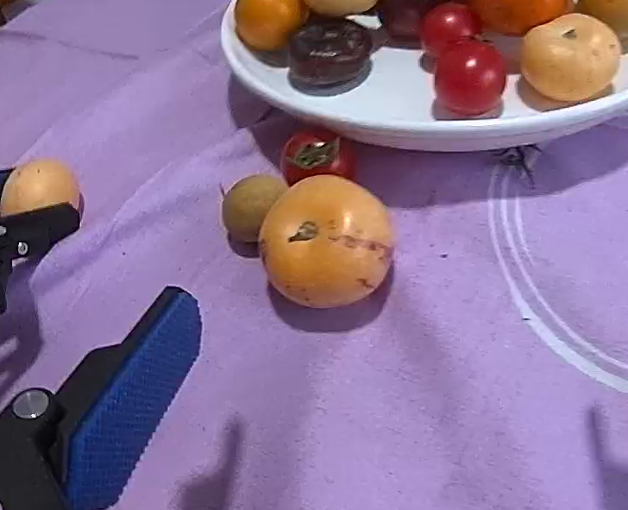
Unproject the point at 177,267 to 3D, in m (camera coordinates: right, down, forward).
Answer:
(-0.057, 0.007, 0.215)

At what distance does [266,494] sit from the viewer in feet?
0.50

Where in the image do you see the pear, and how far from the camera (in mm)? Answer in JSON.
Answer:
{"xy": [39, 185], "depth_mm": 228}

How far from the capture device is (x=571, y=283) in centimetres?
16.7

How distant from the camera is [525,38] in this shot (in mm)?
203

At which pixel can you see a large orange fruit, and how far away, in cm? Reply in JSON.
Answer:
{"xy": [326, 241], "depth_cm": 16.4}

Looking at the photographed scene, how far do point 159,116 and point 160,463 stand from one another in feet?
0.65

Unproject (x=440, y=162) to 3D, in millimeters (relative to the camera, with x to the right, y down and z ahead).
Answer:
(53, -39, 217)

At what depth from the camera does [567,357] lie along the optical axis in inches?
6.00

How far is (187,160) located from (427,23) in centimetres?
13.2

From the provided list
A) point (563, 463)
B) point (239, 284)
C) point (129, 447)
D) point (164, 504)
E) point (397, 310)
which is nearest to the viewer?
point (129, 447)

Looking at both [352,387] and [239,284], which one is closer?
[352,387]

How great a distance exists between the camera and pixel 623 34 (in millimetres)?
212

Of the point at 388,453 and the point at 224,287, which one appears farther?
the point at 224,287

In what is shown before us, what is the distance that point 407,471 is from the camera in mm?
146

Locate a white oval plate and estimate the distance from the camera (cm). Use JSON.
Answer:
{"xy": [389, 129], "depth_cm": 18.0}

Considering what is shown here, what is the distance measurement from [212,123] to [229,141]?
32 mm

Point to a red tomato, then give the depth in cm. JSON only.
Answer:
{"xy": [317, 157], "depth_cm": 19.8}

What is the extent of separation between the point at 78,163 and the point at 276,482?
0.21 meters

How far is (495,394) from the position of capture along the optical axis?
15.3cm

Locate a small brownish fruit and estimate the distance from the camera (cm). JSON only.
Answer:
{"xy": [251, 205], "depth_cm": 19.7}

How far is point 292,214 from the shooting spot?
0.563 ft
